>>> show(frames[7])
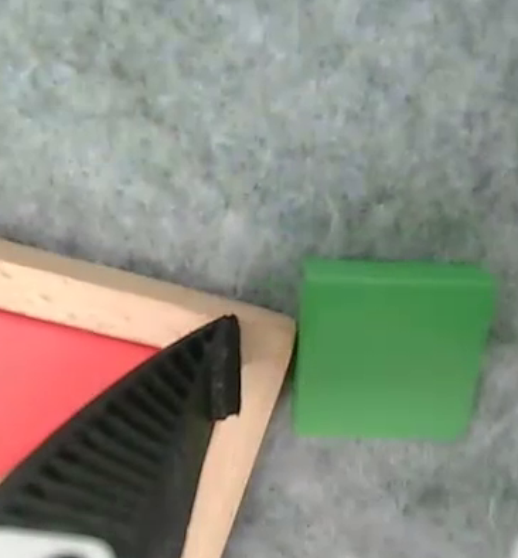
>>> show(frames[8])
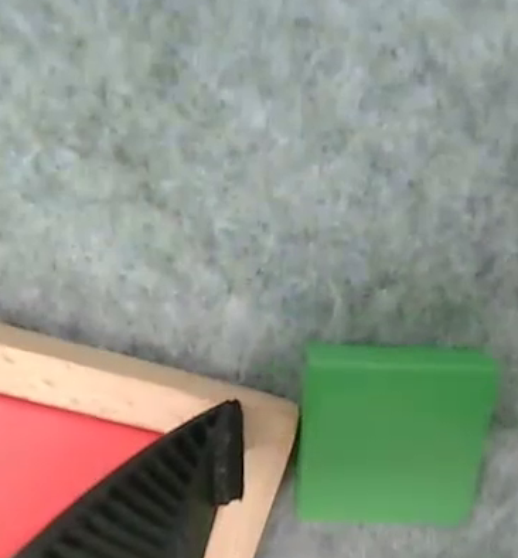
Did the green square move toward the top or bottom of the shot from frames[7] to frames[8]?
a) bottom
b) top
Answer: a
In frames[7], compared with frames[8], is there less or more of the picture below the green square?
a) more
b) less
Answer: a
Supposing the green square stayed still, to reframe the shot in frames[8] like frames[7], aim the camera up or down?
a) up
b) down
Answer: b
